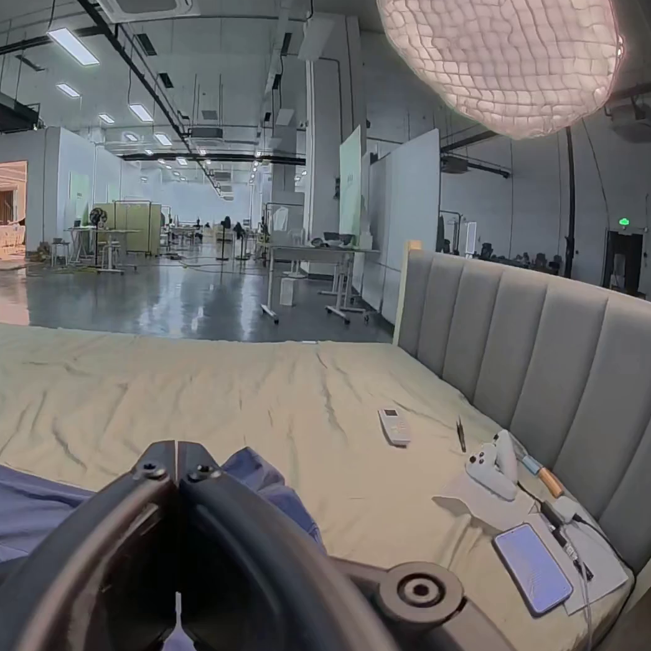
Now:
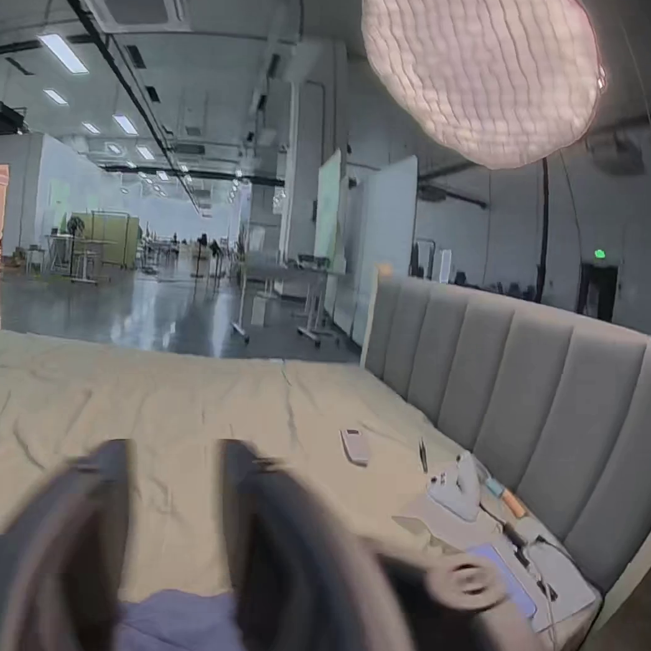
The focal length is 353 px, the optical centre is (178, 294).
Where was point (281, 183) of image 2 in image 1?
[301, 161]
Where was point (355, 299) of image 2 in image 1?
[383, 275]
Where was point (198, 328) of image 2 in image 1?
[227, 311]
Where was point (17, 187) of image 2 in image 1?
[37, 182]
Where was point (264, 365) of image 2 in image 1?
[297, 347]
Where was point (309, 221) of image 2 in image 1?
[332, 198]
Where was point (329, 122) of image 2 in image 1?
[346, 97]
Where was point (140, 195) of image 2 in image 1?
[161, 181]
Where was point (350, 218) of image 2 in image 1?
[373, 194]
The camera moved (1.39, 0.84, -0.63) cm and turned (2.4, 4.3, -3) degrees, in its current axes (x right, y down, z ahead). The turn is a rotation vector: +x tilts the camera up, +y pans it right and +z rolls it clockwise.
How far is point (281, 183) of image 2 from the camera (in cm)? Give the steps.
Match in image 1: (301, 161)
Lens distortion: too large to triangulate
Estimated depth ≈ 713.6 cm
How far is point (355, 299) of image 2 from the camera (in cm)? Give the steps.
Match in image 1: (383, 275)
Lens distortion: too large to triangulate
Estimated depth ≈ 354.7 cm
